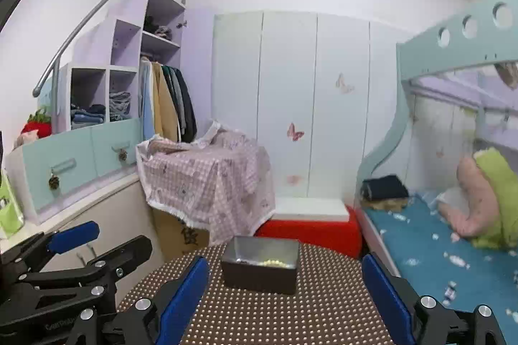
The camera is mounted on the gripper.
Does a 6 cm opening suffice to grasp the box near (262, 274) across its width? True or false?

False

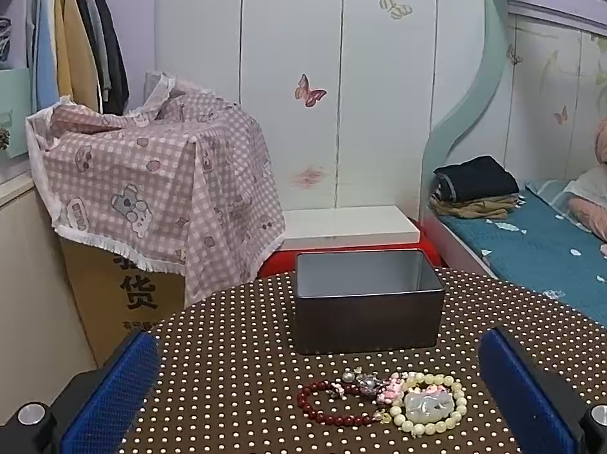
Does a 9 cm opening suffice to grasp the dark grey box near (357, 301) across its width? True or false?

False

